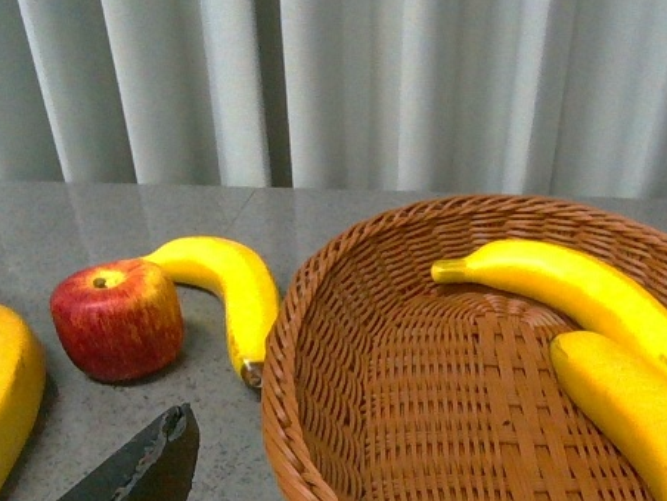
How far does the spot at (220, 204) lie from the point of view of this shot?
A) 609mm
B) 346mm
A

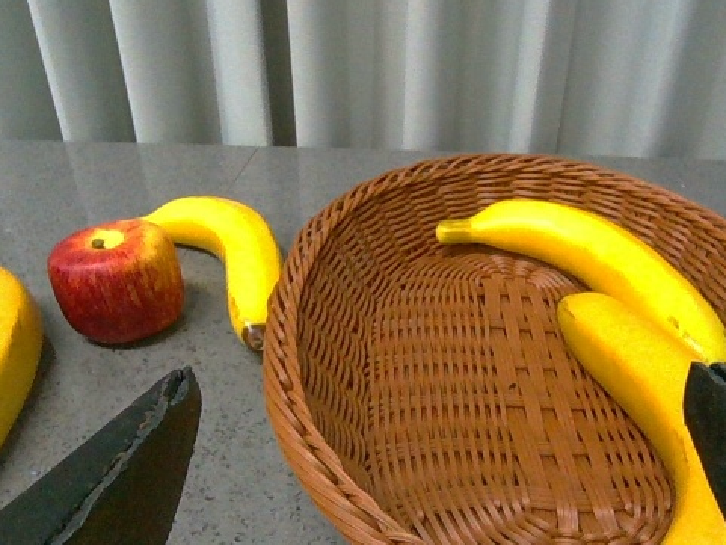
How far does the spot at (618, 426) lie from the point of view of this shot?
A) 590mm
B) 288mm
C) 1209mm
B

